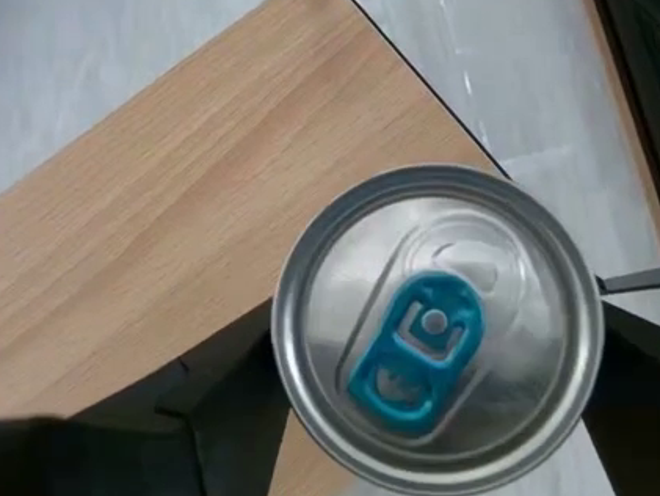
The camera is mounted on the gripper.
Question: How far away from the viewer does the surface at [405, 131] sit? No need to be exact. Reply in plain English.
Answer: The surface at [405, 131] appears at a camera distance of 22 cm.

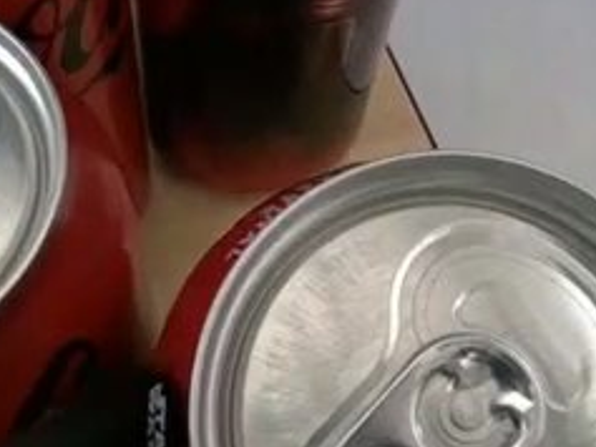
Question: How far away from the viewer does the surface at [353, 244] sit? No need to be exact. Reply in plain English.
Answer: The surface at [353, 244] appears at a camera distance of 8 cm.

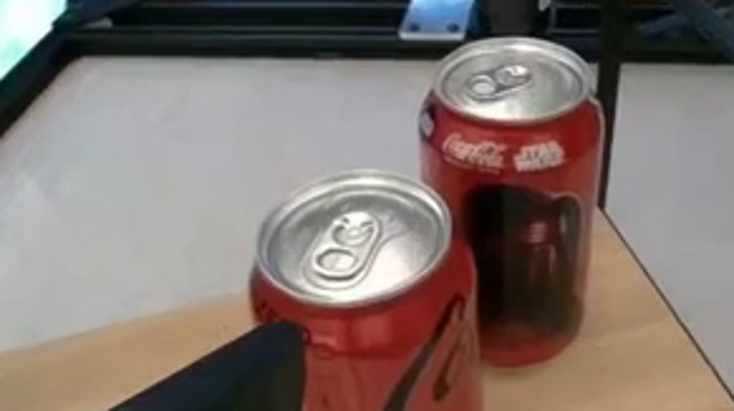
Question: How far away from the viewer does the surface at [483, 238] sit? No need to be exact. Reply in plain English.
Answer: The surface at [483, 238] appears at a camera distance of 29 cm.

